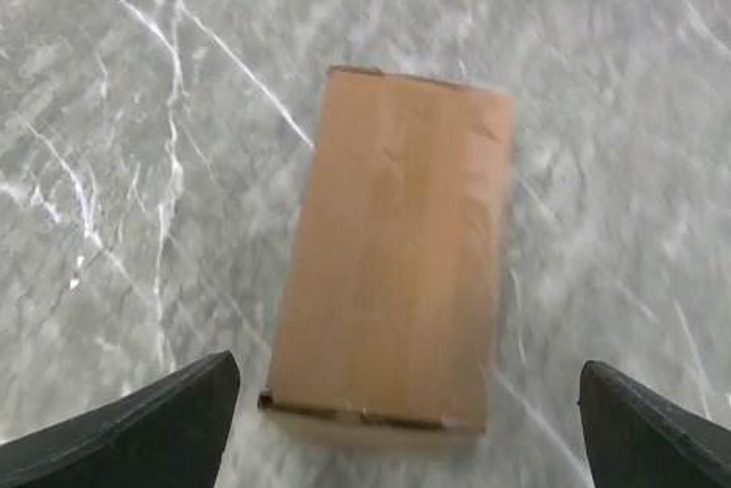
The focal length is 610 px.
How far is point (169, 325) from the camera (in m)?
0.267
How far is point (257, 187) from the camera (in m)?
0.291
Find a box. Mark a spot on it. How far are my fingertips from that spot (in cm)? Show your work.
Where the fingertips would meet: pixel (405, 372), depth ≈ 14.9 cm
Box: pixel (385, 334), depth ≈ 16.9 cm
Ahead = object depth - fingertip depth = 16.9 - 14.9 = 2.0 cm
Right of the fingertips ≈ -0.6 cm
Down from the fingertips ≈ -0.8 cm
Straight-line distance = sqrt(ahead^2 + right^2 + down^2) = sqrt(2.0^2 + (-0.6)^2 + (-0.8)^2) = 2.2 cm
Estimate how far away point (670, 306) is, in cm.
29.5
